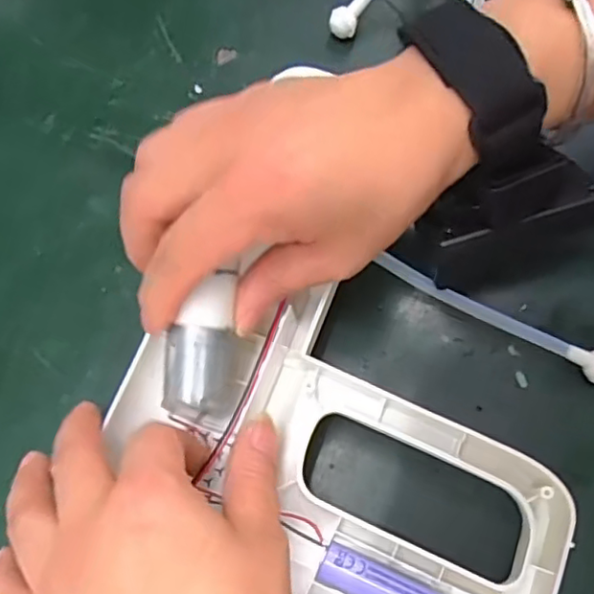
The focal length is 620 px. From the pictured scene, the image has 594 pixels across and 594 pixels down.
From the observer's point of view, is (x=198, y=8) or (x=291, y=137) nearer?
(x=291, y=137)

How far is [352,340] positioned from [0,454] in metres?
0.162

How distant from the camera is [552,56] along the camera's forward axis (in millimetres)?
210

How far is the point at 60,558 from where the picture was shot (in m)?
0.183

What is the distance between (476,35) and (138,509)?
0.184m

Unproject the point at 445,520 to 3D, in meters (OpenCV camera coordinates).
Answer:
(0.063, 0.095, 0.245)

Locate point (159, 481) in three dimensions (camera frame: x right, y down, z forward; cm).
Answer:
(-4.1, 5.7, 18.5)

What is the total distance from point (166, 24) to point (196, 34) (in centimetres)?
1.8

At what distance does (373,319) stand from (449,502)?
0.291 ft

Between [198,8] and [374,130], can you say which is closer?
[374,130]

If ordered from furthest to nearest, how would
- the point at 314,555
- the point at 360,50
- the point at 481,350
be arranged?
the point at 360,50 → the point at 481,350 → the point at 314,555

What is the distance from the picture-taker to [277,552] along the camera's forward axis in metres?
0.187

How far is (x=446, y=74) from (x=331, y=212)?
60 mm

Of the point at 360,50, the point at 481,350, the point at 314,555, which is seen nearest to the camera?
the point at 314,555

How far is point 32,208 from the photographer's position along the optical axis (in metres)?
0.322

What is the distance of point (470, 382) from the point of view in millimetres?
270

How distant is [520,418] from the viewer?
262 mm

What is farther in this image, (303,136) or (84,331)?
(84,331)

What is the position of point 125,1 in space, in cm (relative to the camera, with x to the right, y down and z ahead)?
(-9.0, -15.5, 36.8)

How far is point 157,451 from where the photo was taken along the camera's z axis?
20.2 cm

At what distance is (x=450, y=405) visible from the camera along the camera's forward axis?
267 millimetres

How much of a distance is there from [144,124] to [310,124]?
148 millimetres

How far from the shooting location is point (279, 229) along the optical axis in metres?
0.203
